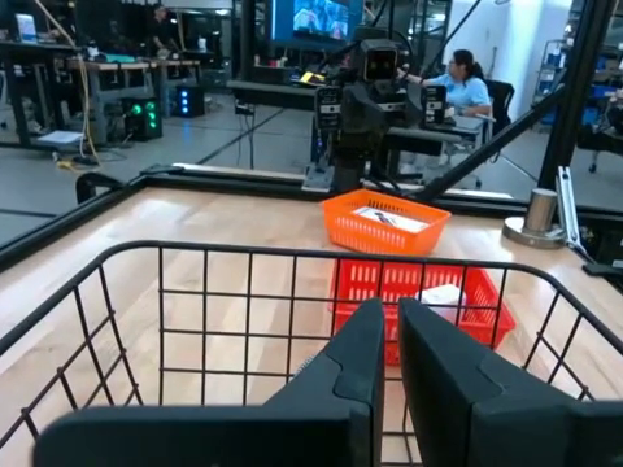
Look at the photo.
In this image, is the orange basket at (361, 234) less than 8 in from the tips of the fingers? No.
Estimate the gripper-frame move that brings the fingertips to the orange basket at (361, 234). Right 0.2 in, down 5.0 in and forward 16.6 in.
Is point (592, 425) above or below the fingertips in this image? Below.
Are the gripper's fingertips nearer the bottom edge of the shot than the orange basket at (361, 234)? Yes.
